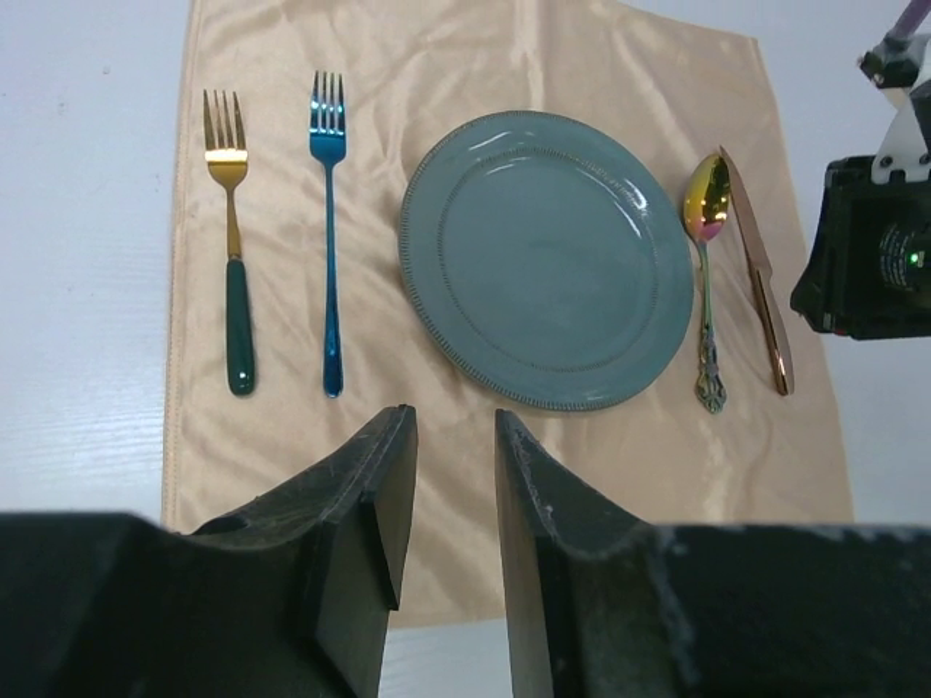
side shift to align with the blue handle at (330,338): Left by 83 millimetres
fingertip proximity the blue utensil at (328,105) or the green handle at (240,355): The green handle
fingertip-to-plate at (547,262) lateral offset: Right by 55 millimetres
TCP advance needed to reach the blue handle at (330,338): 143 millimetres
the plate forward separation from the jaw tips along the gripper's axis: 222 millimetres
